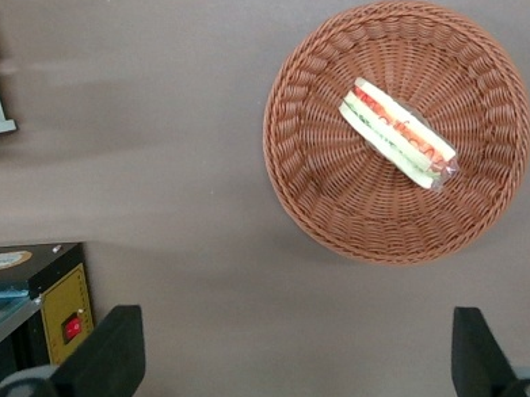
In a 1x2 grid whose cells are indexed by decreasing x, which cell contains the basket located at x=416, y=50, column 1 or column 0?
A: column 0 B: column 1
A
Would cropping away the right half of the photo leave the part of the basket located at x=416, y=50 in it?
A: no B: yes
A
